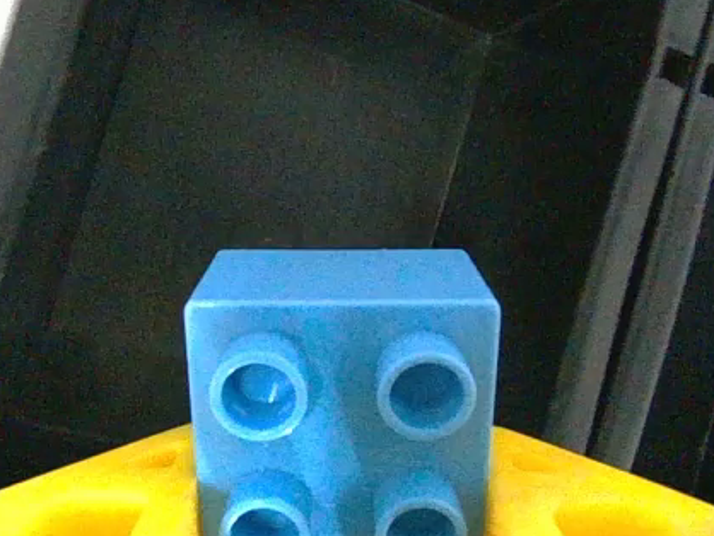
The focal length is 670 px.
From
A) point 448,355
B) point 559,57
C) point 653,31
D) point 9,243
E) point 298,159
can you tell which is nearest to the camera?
point 448,355

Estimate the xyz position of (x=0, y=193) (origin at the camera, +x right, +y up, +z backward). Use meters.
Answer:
(-0.054, 0.011, -0.098)

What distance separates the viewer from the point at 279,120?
185 mm

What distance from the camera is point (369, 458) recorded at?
74 millimetres

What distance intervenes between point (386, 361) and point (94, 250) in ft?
0.42

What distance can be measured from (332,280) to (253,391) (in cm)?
1.5

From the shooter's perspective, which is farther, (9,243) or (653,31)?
(653,31)

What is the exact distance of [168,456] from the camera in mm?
81

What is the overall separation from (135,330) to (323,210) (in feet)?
0.20

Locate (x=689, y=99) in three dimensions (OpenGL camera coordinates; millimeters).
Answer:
(66, 34, -134)

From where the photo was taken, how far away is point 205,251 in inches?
7.17

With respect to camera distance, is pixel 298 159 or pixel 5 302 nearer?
pixel 5 302

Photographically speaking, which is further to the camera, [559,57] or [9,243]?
[559,57]

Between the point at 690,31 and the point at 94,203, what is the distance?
14.4cm

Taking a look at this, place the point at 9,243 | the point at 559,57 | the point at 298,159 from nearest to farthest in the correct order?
1. the point at 9,243
2. the point at 559,57
3. the point at 298,159

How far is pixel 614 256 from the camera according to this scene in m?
0.13

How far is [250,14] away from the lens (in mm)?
180

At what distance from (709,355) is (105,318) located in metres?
0.20

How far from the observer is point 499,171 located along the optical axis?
0.579ft

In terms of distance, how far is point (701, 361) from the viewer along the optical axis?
0.24m

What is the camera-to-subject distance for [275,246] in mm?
188

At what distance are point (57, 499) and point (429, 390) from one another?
0.04 m

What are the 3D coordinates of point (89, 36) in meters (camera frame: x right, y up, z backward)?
(-0.045, 0.039, -0.111)
